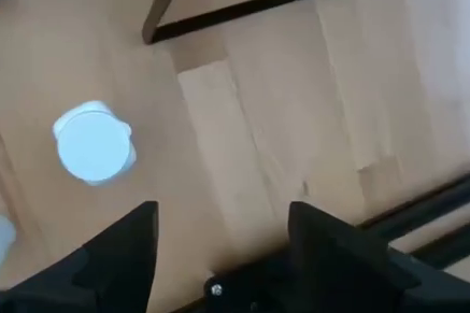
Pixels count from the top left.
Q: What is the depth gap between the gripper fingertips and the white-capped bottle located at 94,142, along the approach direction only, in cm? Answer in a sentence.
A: Along where the gripper points, the separation between its tips and the white-capped bottle located at 94,142 is 8.7 centimeters.
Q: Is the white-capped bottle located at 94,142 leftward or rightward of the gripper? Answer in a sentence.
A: Compared with the jaws, the white-capped bottle located at 94,142 is off to the left.
